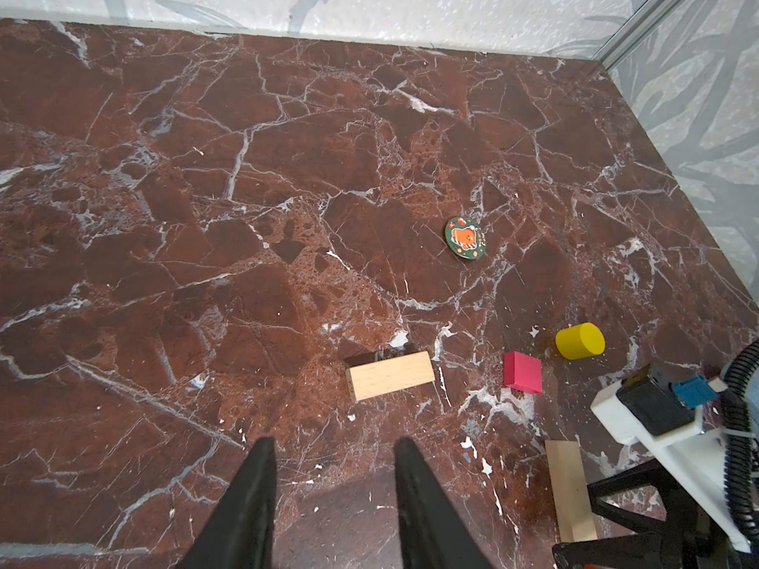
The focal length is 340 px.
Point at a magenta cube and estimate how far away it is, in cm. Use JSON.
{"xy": [521, 368], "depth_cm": 32.4}
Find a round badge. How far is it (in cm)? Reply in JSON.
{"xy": [464, 235], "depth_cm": 37.5}
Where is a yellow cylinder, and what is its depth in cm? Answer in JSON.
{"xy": [579, 340], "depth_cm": 33.9}
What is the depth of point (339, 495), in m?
0.258
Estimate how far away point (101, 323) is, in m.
0.257
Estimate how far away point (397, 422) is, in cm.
28.9
